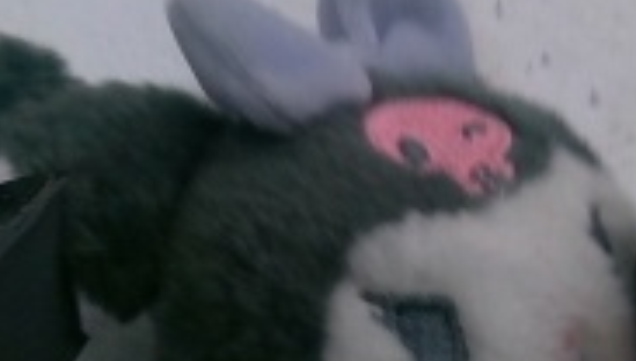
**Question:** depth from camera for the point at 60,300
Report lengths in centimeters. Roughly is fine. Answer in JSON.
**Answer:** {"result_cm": 9}

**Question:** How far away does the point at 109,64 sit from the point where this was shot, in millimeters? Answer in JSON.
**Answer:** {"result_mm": 145}

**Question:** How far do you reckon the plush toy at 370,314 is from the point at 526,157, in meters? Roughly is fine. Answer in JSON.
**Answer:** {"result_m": 0.03}

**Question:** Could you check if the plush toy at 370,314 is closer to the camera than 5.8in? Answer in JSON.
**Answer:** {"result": true}

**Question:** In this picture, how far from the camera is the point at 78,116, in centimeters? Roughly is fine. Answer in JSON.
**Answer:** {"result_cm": 10}

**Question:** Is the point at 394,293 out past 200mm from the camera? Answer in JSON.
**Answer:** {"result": false}

